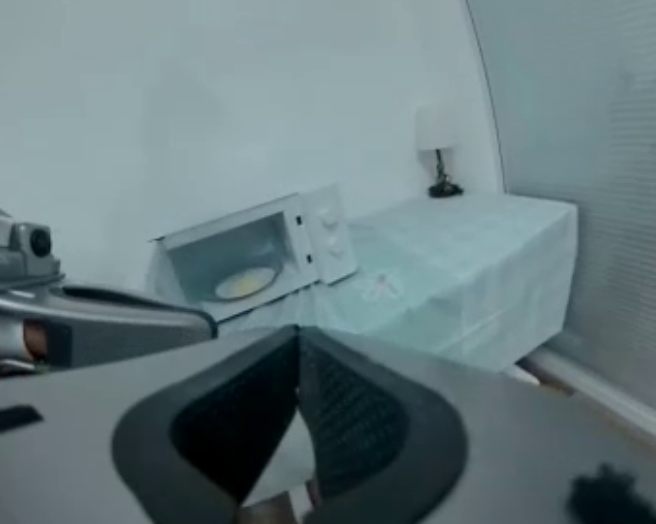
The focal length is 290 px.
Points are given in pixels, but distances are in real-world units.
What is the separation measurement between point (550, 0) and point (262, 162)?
41.82 inches

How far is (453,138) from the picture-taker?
42.23 inches

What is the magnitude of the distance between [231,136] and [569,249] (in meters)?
1.186

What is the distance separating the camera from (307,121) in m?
0.978

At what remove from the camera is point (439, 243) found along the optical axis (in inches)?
32.61

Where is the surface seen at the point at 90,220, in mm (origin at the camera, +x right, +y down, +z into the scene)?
(-819, -99, 832)

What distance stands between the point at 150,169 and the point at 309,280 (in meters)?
0.652

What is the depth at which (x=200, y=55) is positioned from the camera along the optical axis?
76.6 centimetres

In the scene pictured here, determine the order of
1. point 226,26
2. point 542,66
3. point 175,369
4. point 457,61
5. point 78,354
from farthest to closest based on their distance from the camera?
point 457,61 → point 226,26 → point 542,66 → point 78,354 → point 175,369

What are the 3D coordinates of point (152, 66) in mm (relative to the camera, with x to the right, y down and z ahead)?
(-591, -621, 724)

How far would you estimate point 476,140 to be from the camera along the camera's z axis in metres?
1.023

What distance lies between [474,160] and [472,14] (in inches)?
22.05

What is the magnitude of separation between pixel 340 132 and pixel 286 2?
1.798ft

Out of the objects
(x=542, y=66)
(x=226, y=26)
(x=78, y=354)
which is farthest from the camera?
(x=226, y=26)

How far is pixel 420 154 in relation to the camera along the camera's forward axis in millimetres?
1184

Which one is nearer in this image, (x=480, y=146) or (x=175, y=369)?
(x=175, y=369)

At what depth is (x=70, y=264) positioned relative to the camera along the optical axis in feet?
2.806

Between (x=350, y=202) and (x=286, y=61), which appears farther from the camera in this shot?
(x=350, y=202)

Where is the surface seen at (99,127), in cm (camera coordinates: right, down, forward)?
(-76.5, -40.7, 73.6)

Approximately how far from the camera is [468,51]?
0.847 m

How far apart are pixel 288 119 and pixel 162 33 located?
0.550m

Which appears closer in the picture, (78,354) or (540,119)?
(78,354)

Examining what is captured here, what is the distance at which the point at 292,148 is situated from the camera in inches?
39.10
